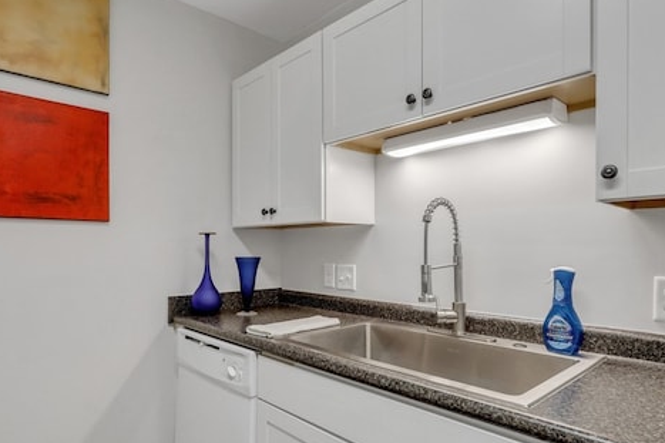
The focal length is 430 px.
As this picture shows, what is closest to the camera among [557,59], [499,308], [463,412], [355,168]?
[463,412]

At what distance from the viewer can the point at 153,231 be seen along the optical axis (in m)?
1.90

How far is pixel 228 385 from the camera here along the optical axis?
5.08ft

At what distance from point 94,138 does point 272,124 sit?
751mm

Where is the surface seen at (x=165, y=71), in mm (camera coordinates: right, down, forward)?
(-777, -690, 1996)

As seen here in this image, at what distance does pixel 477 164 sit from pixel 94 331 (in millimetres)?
1669

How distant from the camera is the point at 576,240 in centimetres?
139

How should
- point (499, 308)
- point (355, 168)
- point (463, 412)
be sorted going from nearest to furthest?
1. point (463, 412)
2. point (499, 308)
3. point (355, 168)

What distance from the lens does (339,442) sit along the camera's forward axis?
3.83ft

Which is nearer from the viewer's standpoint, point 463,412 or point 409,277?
point 463,412

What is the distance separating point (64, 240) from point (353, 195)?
1.19 m

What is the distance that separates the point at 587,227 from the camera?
1.37m

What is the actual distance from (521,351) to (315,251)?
1.15m

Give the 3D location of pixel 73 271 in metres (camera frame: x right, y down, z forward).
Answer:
(-1.05, 0.20, 1.66)

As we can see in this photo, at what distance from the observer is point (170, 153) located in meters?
1.98

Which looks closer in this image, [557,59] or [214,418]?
[557,59]

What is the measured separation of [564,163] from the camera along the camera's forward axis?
1.43m

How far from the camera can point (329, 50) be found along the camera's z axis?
1738 millimetres

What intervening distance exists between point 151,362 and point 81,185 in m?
0.82

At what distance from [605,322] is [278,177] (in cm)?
133

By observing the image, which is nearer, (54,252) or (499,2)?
(499,2)

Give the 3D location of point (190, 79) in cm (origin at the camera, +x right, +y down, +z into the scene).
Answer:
(-69, -68, 208)

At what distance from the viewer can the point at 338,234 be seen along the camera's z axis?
83.7 inches
